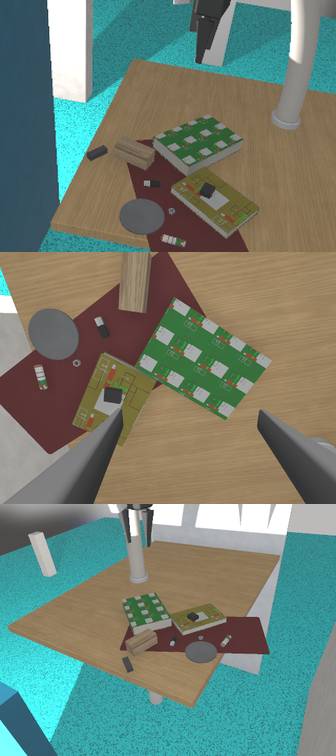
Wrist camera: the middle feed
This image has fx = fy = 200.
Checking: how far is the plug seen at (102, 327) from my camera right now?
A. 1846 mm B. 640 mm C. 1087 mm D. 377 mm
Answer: D
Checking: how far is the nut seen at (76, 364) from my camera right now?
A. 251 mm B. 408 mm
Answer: B
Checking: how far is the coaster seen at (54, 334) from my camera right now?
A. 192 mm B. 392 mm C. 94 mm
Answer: B
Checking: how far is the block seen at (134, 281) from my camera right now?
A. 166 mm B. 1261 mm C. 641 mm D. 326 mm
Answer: D
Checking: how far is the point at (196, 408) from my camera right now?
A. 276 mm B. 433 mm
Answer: B
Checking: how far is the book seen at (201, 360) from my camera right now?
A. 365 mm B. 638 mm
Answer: A
